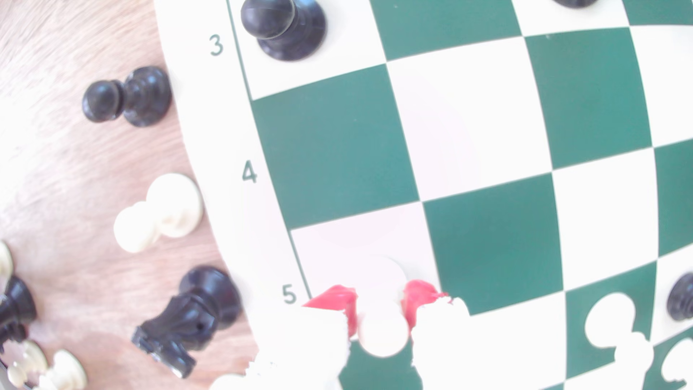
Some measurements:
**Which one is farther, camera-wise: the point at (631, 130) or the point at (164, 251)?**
My answer is the point at (164, 251).

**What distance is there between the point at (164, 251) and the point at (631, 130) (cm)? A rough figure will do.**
Straight line: 15 cm.

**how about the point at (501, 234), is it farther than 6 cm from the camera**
Yes

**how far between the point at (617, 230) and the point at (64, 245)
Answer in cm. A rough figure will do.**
Straight line: 19 cm.

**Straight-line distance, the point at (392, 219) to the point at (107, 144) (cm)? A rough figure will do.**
I get 9 cm.

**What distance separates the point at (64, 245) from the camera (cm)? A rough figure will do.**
Around 13 cm.

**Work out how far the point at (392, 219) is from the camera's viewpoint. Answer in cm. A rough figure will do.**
About 12 cm from the camera.

